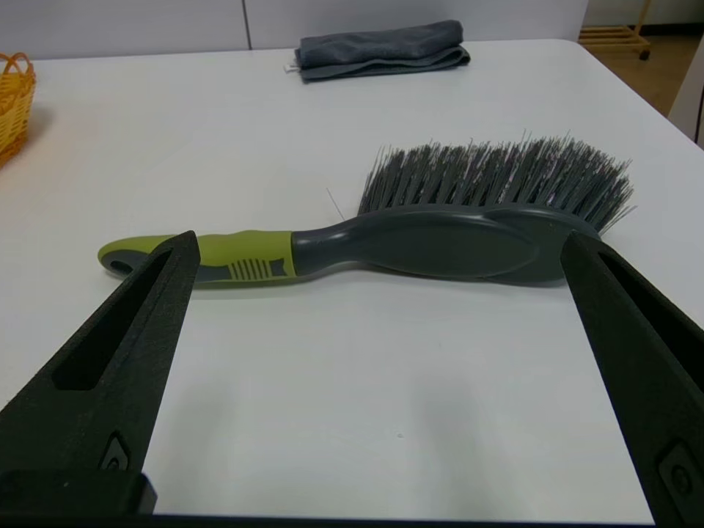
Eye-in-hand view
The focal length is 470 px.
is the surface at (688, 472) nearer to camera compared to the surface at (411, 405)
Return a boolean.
True
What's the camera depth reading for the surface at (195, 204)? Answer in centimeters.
32.1
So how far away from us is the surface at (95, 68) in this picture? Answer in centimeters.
51.2
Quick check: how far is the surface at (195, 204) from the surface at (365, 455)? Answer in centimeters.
21.0
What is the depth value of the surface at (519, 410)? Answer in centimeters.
20.7
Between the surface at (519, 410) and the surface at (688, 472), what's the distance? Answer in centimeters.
13.0
